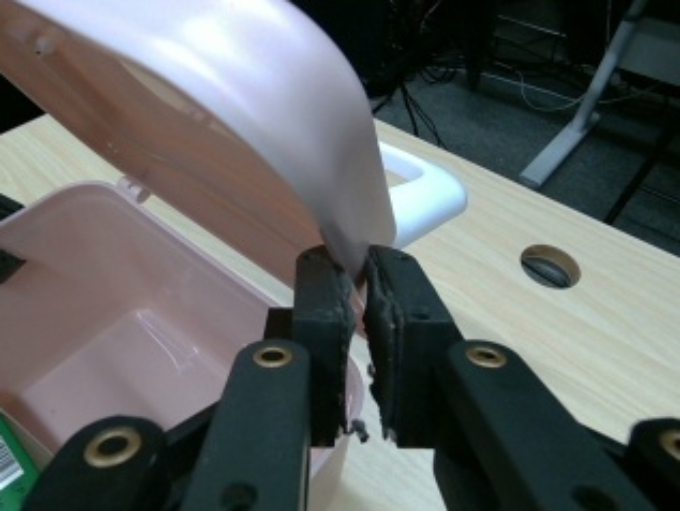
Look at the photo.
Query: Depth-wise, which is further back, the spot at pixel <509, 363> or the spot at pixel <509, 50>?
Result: the spot at pixel <509, 50>
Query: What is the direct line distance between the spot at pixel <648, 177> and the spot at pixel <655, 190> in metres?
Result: 0.06 m
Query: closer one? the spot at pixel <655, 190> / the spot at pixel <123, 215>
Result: the spot at pixel <123, 215>
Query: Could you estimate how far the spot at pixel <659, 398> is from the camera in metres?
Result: 0.34 m
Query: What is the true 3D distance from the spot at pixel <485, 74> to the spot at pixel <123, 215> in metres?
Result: 1.88 m
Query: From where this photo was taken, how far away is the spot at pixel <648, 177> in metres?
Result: 1.50 m
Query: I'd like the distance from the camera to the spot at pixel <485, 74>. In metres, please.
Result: 1.87 m
